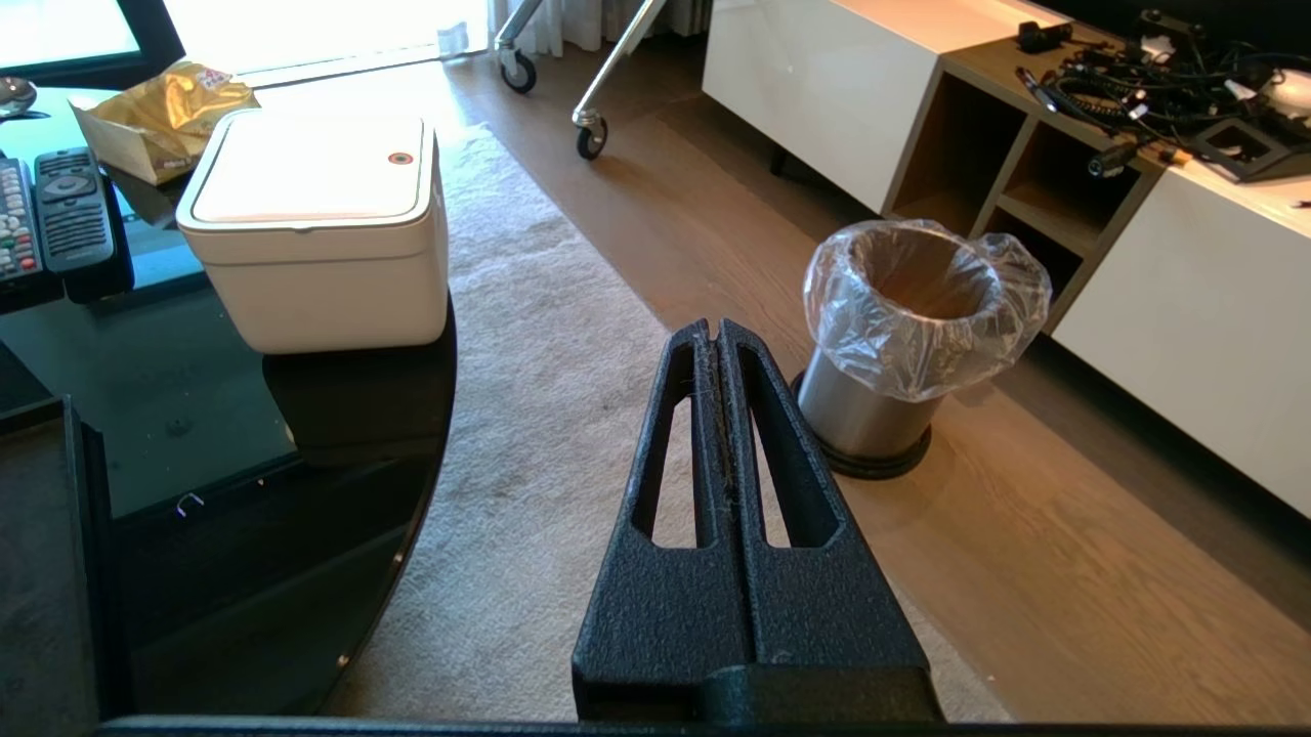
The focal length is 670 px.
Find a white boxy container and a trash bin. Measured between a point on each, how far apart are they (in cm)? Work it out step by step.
White boxy container: at (311, 208), depth ≈ 41.5 cm
Trash bin: at (898, 336), depth ≈ 77.1 cm
Difference in the image plane ≈ 49.7 cm
Depth difference = 77.1 − 41.5 = 35.6 cm
Distance = √(difference in the image plane² + depth difference²) = √(49.7² + 35.6²) = 61.1 cm
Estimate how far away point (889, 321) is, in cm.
77.8
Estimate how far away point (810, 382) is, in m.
1.012
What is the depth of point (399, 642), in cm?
77.9
